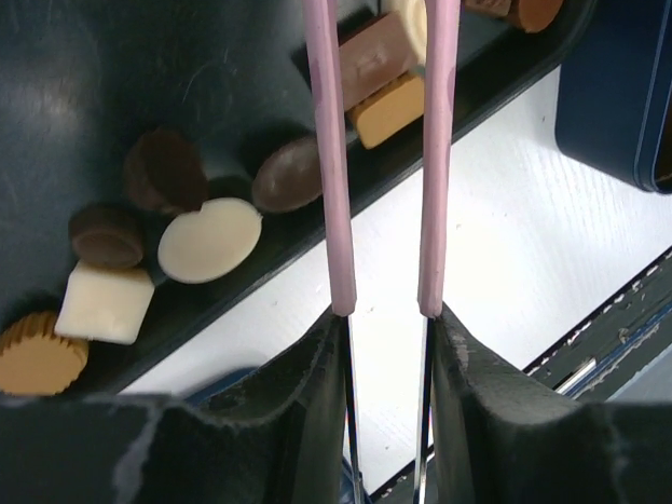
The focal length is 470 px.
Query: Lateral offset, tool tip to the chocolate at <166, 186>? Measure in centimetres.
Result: left: 7.3 centimetres
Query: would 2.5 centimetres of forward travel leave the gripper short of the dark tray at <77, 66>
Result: yes
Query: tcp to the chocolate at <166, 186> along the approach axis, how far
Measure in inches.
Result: ~1.3 inches
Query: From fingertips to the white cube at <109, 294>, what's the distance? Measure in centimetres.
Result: ~10.3 centimetres
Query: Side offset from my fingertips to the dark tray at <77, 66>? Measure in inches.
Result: left: 3.9 inches
